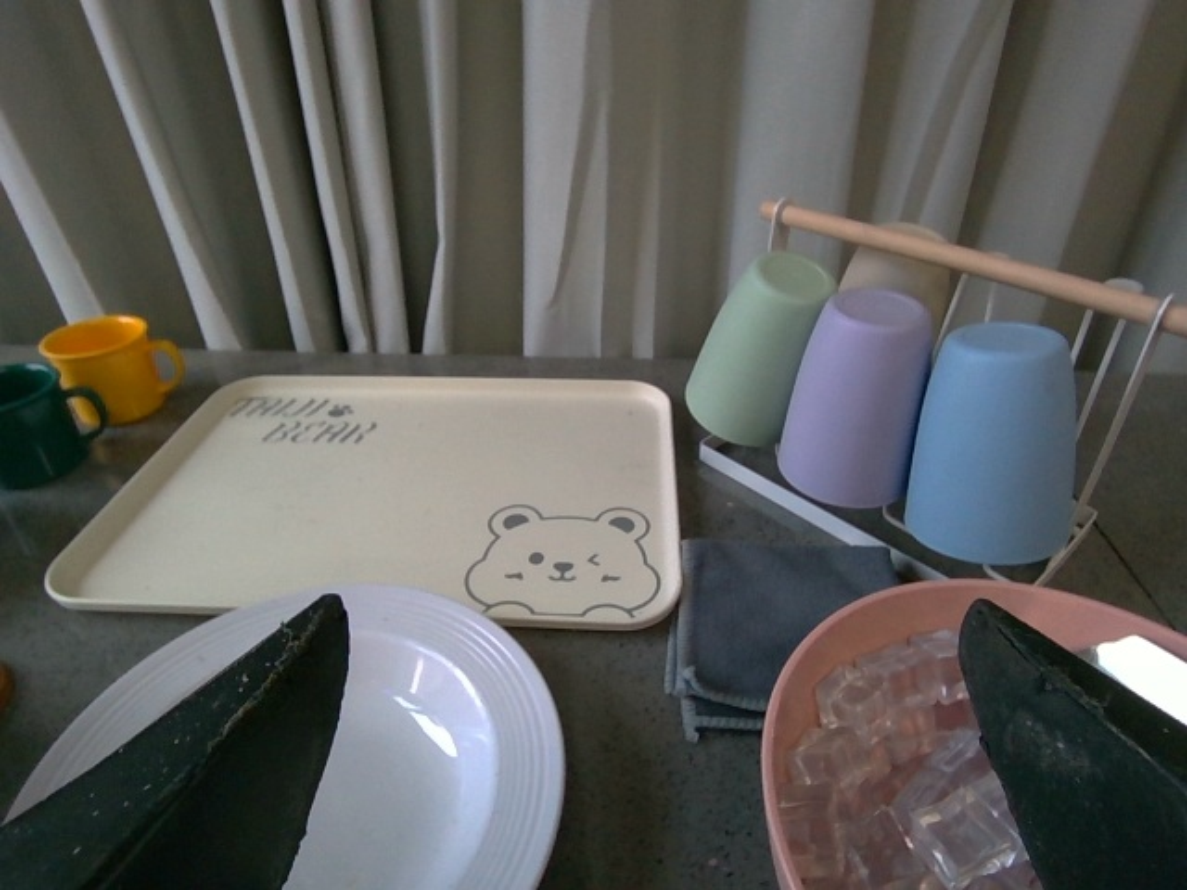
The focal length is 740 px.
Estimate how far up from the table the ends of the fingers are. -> The drop is 0.230 metres.
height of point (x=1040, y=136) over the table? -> It's 0.199 metres up.
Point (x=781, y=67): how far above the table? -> It's 0.248 metres up.
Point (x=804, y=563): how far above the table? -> Its height is 0.016 metres.
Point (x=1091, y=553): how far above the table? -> Its height is 0.000 metres.
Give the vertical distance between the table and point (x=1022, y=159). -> It's 0.181 metres up.
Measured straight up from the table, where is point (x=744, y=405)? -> Its height is 0.079 metres.
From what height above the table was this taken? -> The camera is at 0.304 metres.
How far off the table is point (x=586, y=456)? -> Its height is 0.000 metres.
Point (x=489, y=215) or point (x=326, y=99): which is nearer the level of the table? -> Point (x=489, y=215) is lower.
